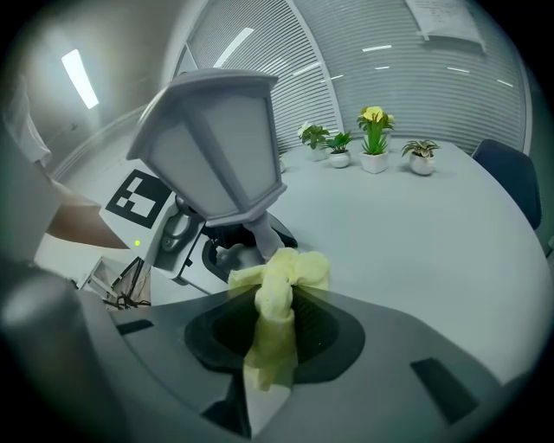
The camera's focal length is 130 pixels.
Q: Point <384, 131> or the yellow cloth seen at <275, 303>: which one is nearer the camera?
A: yellow cloth seen at <275, 303>
Q: Let me know the depth of point <306, 272>. Use cm. Leave out the unit.
A: 8.7
Q: Compute the depth of point <255, 276> in camera coordinates. Use cm. Leave out the unit.
A: 8.9
Q: Along the viewing direction, how far away is point <380, 287>? Use cm. Leave out the unit.
A: 9.9
